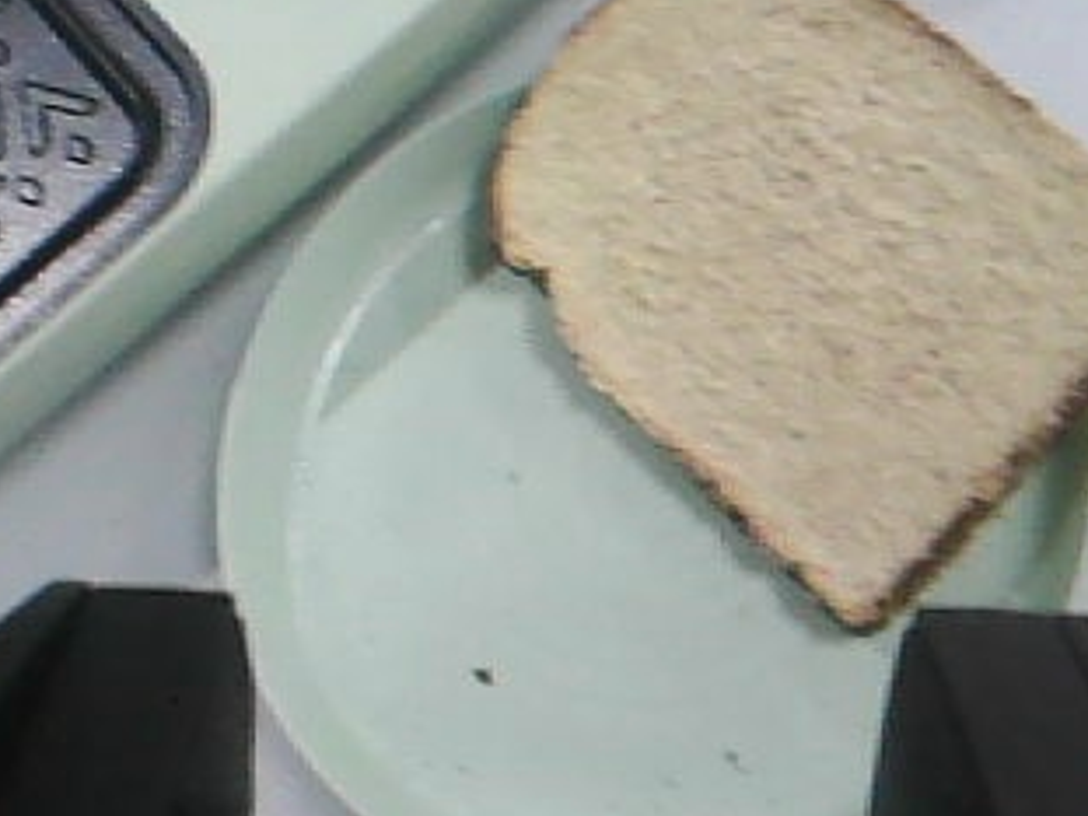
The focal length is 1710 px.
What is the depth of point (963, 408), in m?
0.343
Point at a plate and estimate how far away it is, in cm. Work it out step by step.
Position in the image: (526, 649)
Edge pixels: (293, 742), (676, 466)
Apparent size = sqrt((676 - 293)**2 + (742 - 466)**2) = 472 px
Actual size ~ 10.0 cm
Distance = focal length * actual size / apparent size = 1710 * 10.0 / 472 = 36.2 cm
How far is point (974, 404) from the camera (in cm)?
34.3
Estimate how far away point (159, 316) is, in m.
0.379
